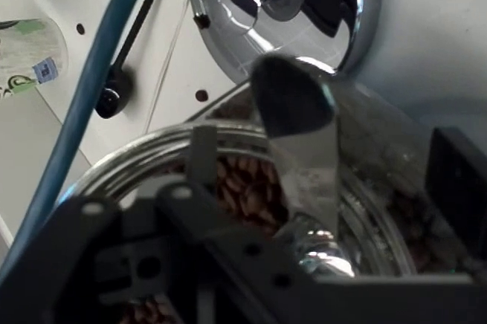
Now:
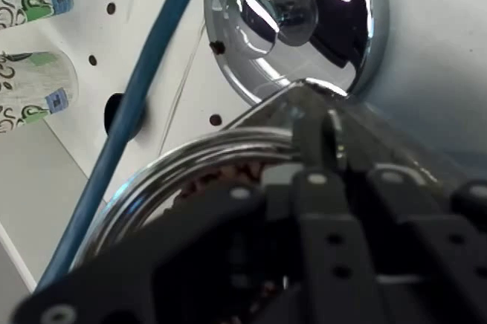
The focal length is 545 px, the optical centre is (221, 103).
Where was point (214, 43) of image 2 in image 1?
[198, 17]
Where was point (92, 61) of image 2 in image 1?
[80, 29]
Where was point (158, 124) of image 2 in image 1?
[145, 99]
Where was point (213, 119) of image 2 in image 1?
[199, 94]
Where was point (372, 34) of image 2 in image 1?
[361, 9]
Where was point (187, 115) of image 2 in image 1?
[174, 90]
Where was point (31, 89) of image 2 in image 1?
[17, 58]
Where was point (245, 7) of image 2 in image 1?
out of view
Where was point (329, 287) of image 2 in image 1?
on the gripper
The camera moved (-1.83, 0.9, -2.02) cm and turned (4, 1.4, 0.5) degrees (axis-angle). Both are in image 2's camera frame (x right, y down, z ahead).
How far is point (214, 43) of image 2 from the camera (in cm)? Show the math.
Match in image 1: (198, 17)
Lens distortion: small
Without the rotation = (198, 17) rotated by (-4, -1.4, -0.5) degrees = (184, 56)
Parallax in x = 184 − 214 = -30 px
Pixels from centre = 184 − 221 = -37 px
Depth = (focal length × move right − pixels from centre × move ahead) ÷ parallax = (545 × (-1.83) − (-37) × (-2.02)) ÷ (-30) = (-997.35 − 74.74) ÷ (-30) = -1072.09 ÷ (-30) = 35.7 cm
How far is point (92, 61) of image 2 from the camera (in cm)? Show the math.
Match in image 1: (80, 29)
Lens distortion: small
Without the rotation = (80, 29) rotated by (-4, -1.4, -0.5) degrees = (66, 68)
Parallax in x = 66 − 92 = -26 px
Pixels from centre = 66 − 221 = -155 px
Depth = (focal length × move right − pixels from centre × move ahead) ÷ parallax = (545 × (-1.83) − (-155) × (-2.02)) ÷ (-26) = (-997.35 − 313.1) ÷ (-26) = -1310.45 ÷ (-26) = 50.4 cm
